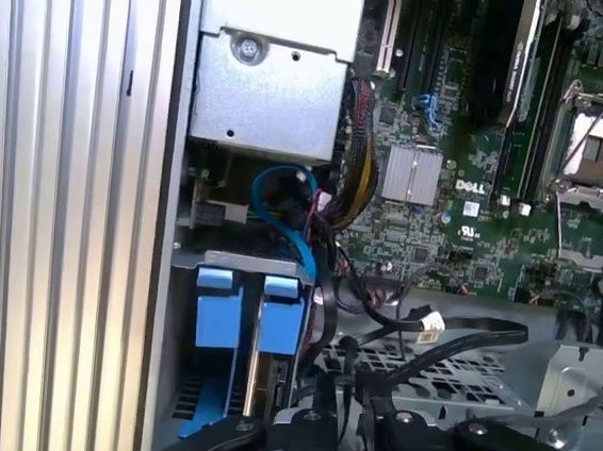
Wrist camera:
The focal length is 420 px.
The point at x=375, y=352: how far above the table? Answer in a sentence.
Its height is 1.8 inches.
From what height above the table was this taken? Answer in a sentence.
The camera is at 14.3 inches.
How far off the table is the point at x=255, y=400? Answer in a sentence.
It's 6.1 inches up.
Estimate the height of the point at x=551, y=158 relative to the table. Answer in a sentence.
It's 1.5 inches up.
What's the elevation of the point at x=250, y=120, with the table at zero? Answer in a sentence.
Its height is 6.7 inches.
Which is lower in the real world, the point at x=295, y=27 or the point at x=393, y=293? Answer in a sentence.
The point at x=393, y=293 is lower.
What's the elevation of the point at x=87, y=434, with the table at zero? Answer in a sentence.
It's 0.0 inches up.
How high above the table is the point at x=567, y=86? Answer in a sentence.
Its height is 1.5 inches.
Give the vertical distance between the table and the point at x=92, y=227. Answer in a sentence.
Its height is 0.0 inches.
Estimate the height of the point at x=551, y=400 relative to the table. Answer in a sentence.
It's 4.5 inches up.
